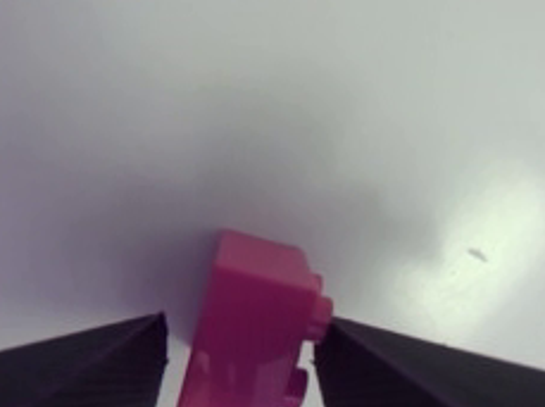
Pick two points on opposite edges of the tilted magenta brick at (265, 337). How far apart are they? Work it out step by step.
Real span ≈ 1.9 cm
Edge pixels: (199, 321), (301, 346)
Span in pixels = √((301 - 199)² + (346 - 321)²) = 105 px
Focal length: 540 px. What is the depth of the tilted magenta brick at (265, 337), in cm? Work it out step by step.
Distance from the camera = focal length × real span / span in pixels = 540 × 1.9 / 105 = 9.8 cm
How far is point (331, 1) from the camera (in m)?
0.118
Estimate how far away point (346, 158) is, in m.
0.122
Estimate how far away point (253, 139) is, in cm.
12.1
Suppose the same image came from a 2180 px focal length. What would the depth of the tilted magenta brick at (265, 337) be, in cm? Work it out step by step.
Distance from the camera = focal length × real span / span in pixels = 2180 × 1.9 / 105 = 39.4 cm
